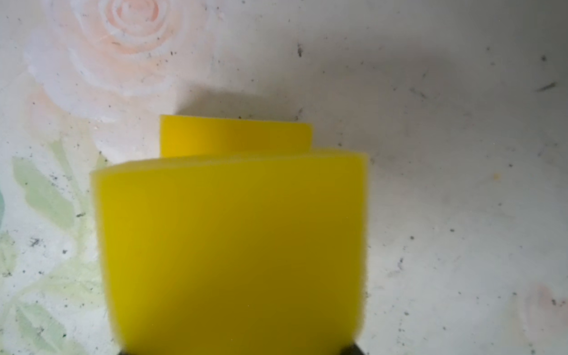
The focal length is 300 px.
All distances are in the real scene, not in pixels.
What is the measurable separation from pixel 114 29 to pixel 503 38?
0.203 metres

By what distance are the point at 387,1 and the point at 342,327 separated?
0.491 feet

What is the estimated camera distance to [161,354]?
0.075 metres

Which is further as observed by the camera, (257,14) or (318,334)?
(257,14)

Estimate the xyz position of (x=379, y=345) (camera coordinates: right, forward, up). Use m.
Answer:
(0.056, 0.196, -0.095)

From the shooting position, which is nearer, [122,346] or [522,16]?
[122,346]

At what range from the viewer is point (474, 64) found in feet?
0.580

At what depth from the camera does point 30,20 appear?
13.8 cm

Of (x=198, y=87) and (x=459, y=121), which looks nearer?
(x=198, y=87)

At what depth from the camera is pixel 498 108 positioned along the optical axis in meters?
0.183

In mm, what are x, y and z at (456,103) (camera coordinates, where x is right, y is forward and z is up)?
(91, 179, 37)

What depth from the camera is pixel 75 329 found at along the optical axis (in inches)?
6.53

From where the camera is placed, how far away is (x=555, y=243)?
0.658ft

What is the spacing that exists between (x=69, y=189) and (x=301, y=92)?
0.137 m

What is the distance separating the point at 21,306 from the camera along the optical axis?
0.522 ft

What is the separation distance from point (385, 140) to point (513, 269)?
10.6 centimetres

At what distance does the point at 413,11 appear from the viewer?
0.167 metres
